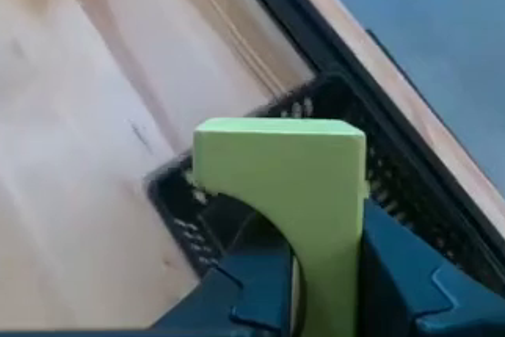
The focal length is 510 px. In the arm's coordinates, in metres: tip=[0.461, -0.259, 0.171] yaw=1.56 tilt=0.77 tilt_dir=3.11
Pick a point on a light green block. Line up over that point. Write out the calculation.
Light green block: at (284, 162)
Going straight down, the gripper lands at: (315, 224)
Error right in the image ≈ -0.008 m
Error up in the image ≈ 0.006 m
Image right, in the arm's axes = (cos(yaw), sin(yaw)) = (cos(1.56), sin(1.56)) = (0.011, 1.000)
Image up, in the arm's axes = (-sin(yaw), cos(yaw)) = (-1.000, 0.011)
Move = error right × image right + error up × image up = -0.008 × (0.011, 1.000) + 0.006 × (-1.000, 0.011) = (-0.006, -0.008) m
Target = tip + move = (0.461, -0.259) + (-0.006, -0.008) = (0.455, -0.267) m
Length of the move = √((-0.006)² + (-0.008)²) = 0.010 m
Already lined up (within 0.02 m)? 0.010 < 0.02, so yes
